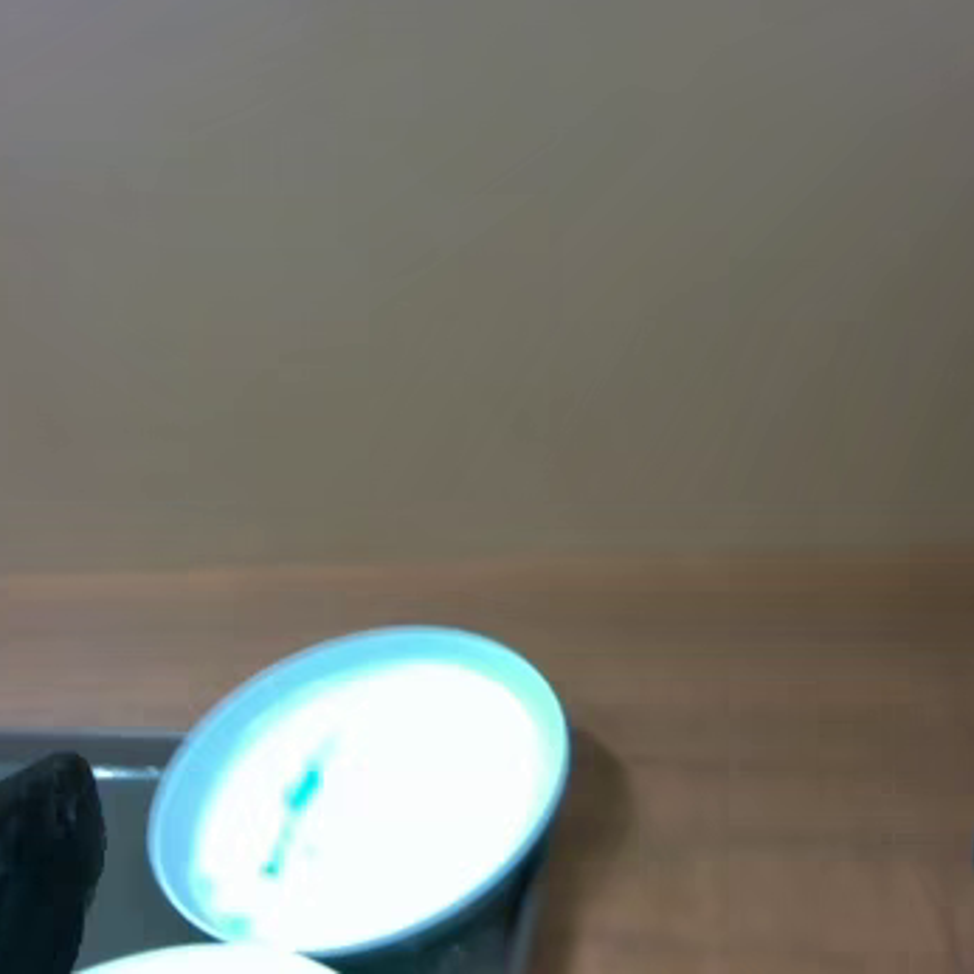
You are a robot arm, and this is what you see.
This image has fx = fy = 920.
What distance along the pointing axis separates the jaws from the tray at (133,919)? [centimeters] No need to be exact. 19 cm forward.
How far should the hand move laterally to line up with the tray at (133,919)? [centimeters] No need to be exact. Maybe 17 cm to the left.
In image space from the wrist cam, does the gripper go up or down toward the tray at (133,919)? The answer is down.
